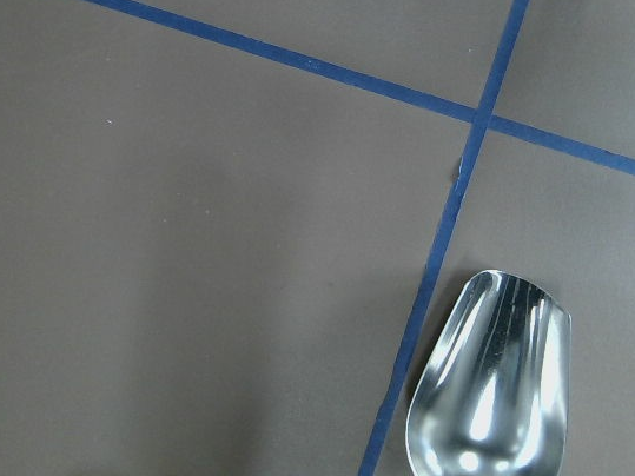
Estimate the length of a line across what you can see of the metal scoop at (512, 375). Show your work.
True size ≈ 9.1 cm
Edge pixels: (425, 372), (567, 377)
Size in the image = √((567 − 425)² + (377 − 372)²) = 142 px
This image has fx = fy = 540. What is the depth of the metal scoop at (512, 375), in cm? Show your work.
Depth = focal length × true size / size in the image = 540 × 9.1 / 142 = 34.6 cm
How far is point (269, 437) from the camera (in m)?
0.369
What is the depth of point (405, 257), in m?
0.367
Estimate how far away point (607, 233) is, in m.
0.364
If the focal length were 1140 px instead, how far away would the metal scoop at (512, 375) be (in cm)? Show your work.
Depth = focal length × true size / size in the image = 1140 × 9.1 / 142 = 73.1 cm
